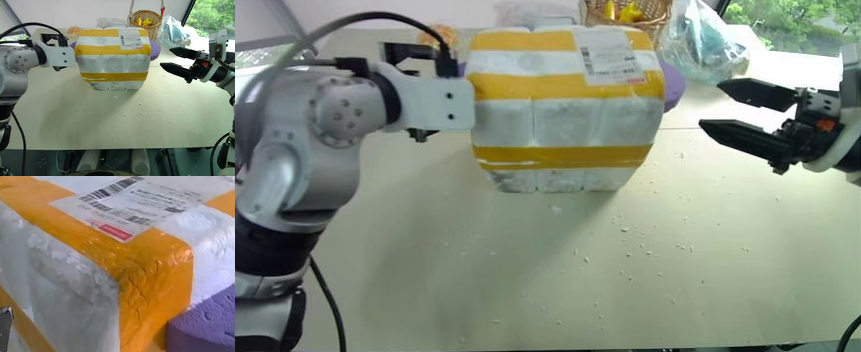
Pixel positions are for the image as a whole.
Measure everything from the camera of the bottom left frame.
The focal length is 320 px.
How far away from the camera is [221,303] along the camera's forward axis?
5.98 inches

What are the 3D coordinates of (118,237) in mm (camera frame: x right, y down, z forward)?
(0, -11, 141)

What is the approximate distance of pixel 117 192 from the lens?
0.615 feet

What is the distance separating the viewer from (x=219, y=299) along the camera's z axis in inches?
6.04

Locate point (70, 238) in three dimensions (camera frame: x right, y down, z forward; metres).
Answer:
(-0.021, -0.011, 0.143)

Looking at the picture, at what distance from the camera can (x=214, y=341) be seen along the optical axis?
0.13 metres

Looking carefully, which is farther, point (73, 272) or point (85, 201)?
point (85, 201)

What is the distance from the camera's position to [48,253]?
0.14m

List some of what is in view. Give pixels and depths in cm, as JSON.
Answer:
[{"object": "white shipping label", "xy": [146, 194], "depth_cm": 18.3}]

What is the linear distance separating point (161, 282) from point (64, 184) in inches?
4.34

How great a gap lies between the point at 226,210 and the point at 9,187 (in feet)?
0.44

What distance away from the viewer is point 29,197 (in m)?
0.19

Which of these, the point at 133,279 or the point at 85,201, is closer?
the point at 133,279

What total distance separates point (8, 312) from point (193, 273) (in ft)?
0.26

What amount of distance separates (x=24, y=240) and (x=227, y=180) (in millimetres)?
119

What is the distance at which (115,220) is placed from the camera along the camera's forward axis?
15.5 cm

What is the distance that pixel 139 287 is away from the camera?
0.403 feet
